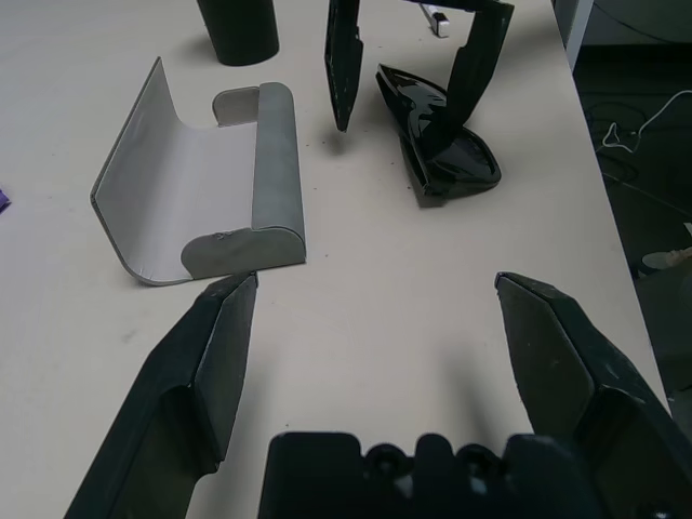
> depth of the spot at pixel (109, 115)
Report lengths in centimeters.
Estimated at 33.7 cm.
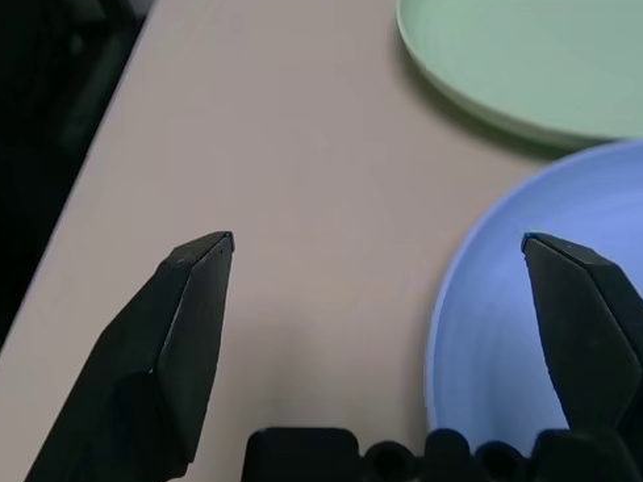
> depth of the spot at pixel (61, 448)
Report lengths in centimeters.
Estimated at 6.9 cm.
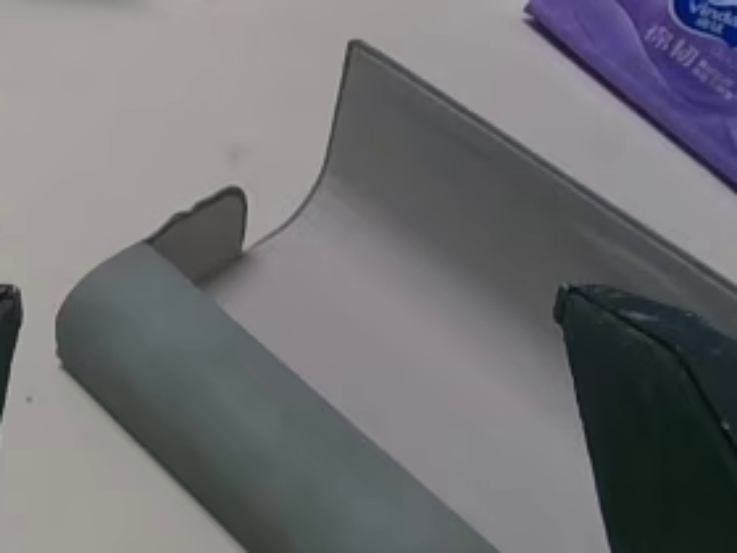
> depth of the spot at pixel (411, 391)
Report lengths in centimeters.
Estimated at 22.9 cm.
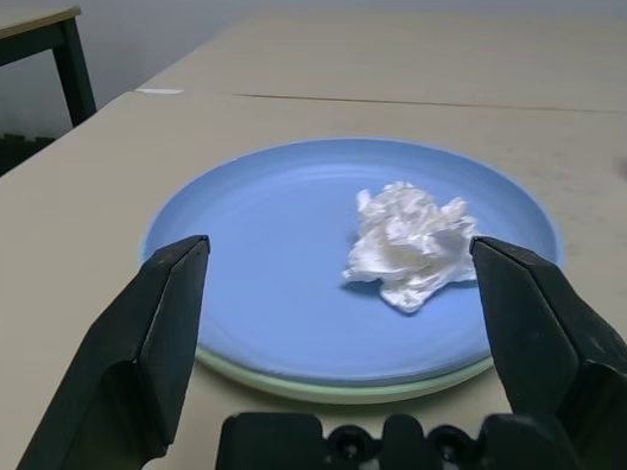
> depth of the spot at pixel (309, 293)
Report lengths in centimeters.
Estimated at 21.2 cm.
